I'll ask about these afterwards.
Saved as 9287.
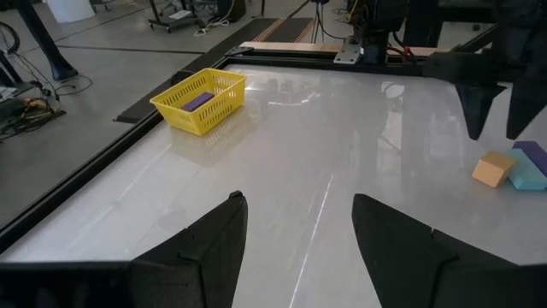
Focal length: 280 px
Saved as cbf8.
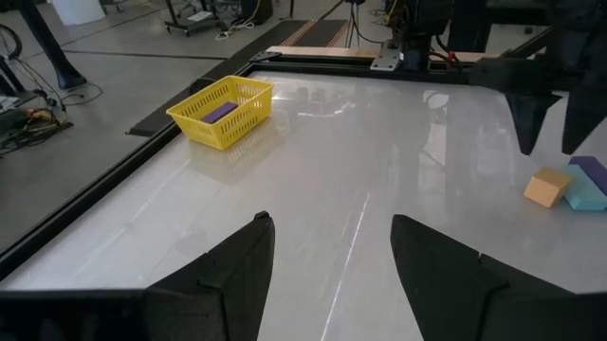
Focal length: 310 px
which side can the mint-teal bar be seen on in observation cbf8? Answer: Right
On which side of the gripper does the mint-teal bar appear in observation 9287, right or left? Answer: Right
